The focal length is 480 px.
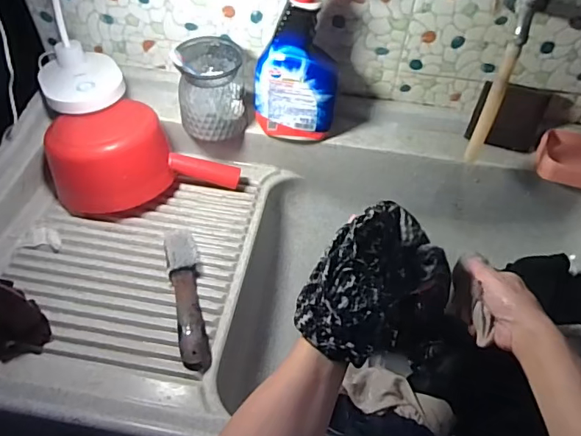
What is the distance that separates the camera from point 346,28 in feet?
2.36

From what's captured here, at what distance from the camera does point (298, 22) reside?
25.51 inches

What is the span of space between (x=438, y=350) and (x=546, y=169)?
0.32 meters

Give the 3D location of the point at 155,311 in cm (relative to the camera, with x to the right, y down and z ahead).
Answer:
(-17.2, 11.9, 61.8)

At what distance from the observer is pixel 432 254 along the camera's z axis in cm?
57.6

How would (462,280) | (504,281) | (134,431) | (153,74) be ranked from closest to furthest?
(134,431) → (504,281) → (462,280) → (153,74)

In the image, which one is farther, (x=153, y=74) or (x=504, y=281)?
(x=153, y=74)

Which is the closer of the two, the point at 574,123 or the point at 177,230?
the point at 177,230

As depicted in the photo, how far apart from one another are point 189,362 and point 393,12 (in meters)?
0.55

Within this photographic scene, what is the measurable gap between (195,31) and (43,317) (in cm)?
47.6

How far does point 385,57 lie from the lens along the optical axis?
0.75 metres

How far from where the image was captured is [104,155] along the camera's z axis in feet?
2.17

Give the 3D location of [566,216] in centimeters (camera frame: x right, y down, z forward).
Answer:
(45.3, -0.2, 79.4)

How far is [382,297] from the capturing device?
0.52 metres

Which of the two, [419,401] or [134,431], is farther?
[419,401]

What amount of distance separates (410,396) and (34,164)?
2.129 ft

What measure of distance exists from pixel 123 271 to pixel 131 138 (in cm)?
18.8

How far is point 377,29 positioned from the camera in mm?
712

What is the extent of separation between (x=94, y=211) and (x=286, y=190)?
31.7cm

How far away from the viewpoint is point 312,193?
2.798ft

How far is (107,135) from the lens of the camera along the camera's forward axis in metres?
0.69

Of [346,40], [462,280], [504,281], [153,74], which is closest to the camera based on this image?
[504,281]

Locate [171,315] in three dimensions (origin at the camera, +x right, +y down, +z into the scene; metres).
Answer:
(-0.150, 0.123, 0.613)
